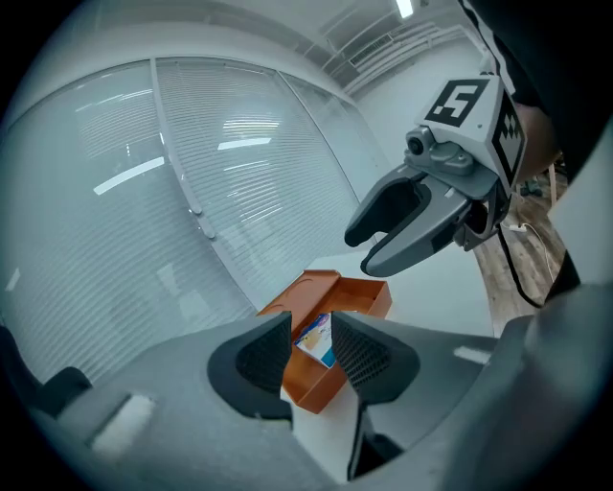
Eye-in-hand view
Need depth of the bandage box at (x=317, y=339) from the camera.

20.5 centimeters

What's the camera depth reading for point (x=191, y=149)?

41.8 centimeters

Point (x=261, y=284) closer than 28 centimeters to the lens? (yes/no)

no

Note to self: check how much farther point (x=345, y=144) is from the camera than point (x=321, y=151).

29.9 centimeters

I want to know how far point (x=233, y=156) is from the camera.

54.1 centimeters

